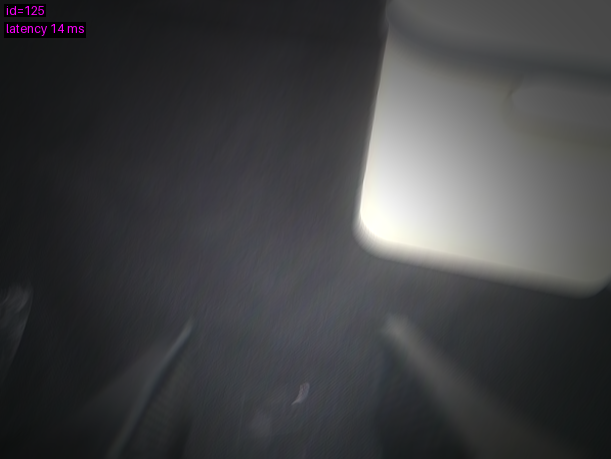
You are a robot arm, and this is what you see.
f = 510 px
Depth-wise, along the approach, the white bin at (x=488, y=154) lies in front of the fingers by 8.5 inches.
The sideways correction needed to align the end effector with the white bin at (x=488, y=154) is 5.3 inches right.
